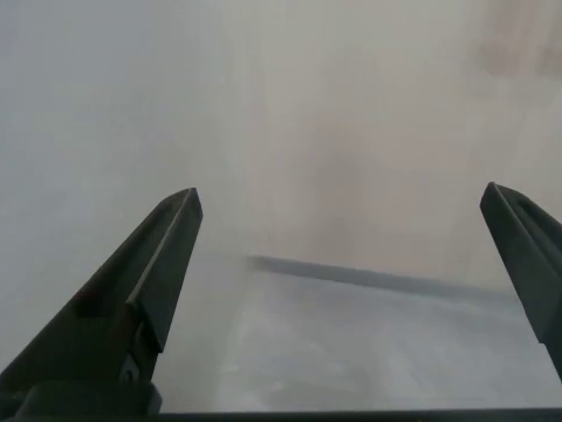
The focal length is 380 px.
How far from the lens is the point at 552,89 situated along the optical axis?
0.46 meters

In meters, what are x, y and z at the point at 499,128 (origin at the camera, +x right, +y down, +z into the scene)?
(0.306, -0.116, 0.510)

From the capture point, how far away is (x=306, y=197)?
66.6 cm

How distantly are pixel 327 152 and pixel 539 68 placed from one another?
1.002ft

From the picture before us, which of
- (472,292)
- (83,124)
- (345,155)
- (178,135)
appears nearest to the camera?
(83,124)

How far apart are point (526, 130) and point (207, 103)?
1.444 ft

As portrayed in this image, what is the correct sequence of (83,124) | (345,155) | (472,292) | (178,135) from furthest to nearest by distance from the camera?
1. (472,292)
2. (345,155)
3. (178,135)
4. (83,124)

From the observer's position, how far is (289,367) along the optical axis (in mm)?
740

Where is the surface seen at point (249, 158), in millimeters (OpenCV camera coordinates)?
(-50, -88, 648)

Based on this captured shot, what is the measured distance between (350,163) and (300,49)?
0.19 meters

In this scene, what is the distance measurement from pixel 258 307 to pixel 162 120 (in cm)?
50.8

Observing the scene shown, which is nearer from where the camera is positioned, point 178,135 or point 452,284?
point 178,135

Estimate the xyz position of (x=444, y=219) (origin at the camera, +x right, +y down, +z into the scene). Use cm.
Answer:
(27.8, 1.4, 62.9)

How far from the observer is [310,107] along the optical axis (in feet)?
1.84

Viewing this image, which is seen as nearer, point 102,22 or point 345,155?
point 102,22

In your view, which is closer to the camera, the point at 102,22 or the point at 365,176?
the point at 102,22

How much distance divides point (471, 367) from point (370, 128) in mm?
511

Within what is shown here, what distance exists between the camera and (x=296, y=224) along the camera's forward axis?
0.71 metres

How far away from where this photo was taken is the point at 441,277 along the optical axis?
27.96 inches

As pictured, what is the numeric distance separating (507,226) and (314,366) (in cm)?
69.1

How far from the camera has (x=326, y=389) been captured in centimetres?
70.8

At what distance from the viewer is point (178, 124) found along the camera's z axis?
463 millimetres

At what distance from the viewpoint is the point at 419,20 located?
454 millimetres
